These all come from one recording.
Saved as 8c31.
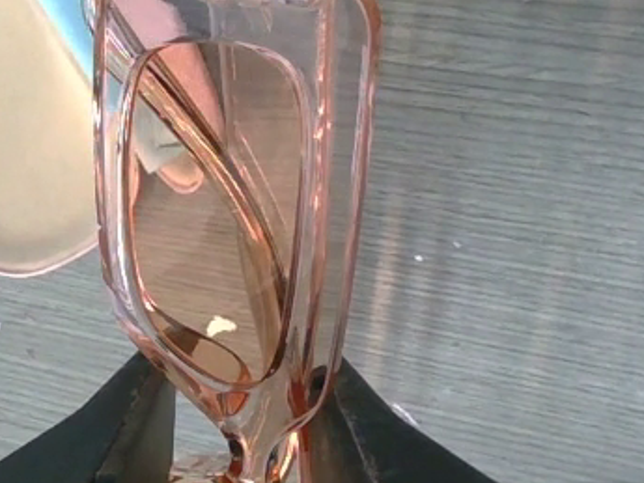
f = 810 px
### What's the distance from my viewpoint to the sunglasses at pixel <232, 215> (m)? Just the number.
0.131

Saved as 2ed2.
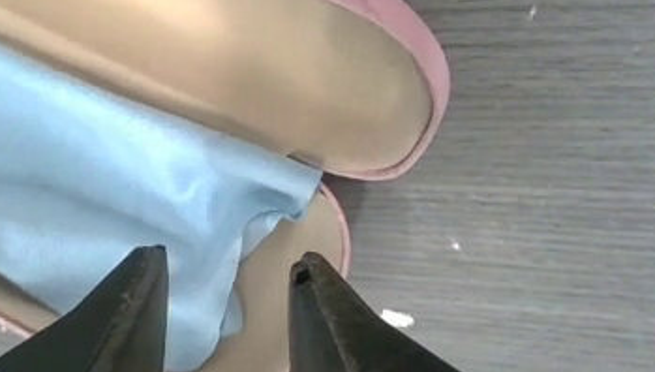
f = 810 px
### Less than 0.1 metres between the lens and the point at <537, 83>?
nope

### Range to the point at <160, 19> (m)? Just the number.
0.175

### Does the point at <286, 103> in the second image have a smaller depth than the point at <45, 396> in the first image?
yep

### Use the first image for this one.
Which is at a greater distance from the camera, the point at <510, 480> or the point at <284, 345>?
point at <510, 480>

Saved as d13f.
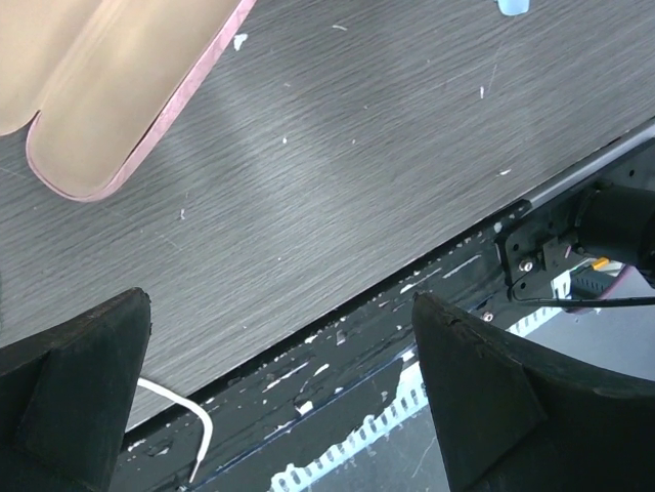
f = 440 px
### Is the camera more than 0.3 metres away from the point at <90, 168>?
nope

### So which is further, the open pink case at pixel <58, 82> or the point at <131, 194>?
point at <131, 194>

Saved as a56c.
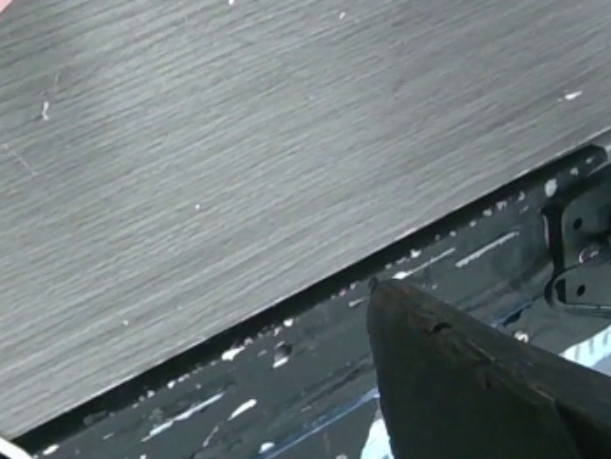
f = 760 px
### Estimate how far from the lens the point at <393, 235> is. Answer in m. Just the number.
0.353

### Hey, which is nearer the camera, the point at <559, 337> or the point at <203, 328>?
point at <203, 328>

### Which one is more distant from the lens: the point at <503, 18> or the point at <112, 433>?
point at <503, 18>

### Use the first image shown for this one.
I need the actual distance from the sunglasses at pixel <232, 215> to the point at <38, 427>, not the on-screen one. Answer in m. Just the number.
0.192

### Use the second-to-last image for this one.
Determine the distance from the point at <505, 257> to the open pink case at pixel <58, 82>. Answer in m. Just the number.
0.347

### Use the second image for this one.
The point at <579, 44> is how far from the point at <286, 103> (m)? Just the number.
0.061

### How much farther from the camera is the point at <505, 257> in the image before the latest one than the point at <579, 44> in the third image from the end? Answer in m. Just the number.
0.216

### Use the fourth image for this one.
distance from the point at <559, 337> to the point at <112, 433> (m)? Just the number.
0.255

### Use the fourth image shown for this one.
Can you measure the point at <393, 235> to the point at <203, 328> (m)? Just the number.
0.098

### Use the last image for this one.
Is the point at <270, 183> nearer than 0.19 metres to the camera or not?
nope

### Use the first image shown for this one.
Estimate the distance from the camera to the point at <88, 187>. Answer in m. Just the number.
0.244

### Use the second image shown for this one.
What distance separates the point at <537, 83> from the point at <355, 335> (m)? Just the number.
0.094

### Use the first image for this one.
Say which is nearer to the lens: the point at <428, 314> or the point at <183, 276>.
point at <183, 276>

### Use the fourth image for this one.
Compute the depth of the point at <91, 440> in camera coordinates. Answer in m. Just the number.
0.297

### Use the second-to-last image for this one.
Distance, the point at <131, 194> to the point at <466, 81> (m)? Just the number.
0.244

